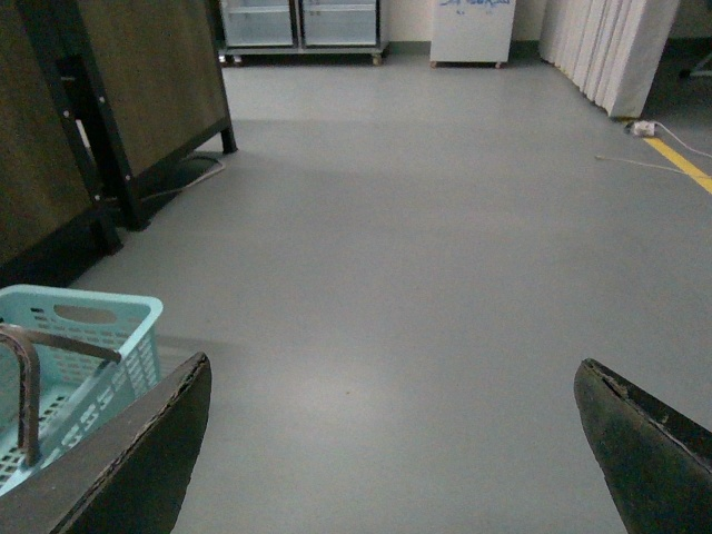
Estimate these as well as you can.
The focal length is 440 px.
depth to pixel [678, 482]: 7.2 cm
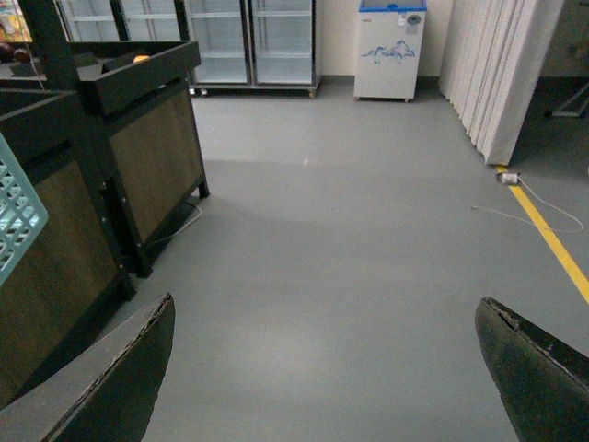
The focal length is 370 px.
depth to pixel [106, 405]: 6.9 cm
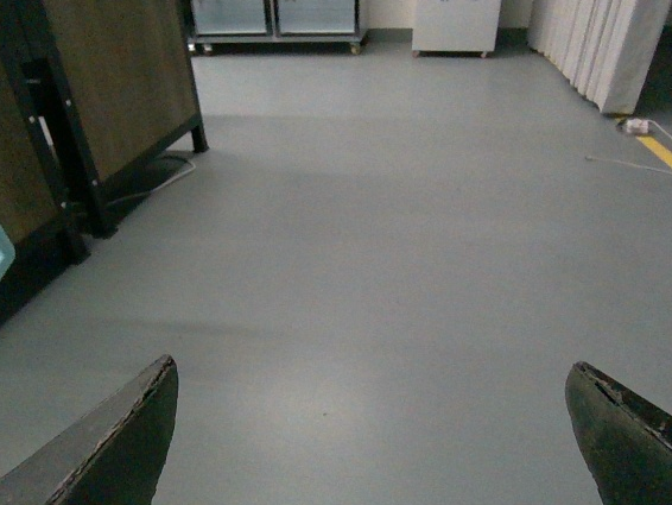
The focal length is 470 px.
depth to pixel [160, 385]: 8.7 cm
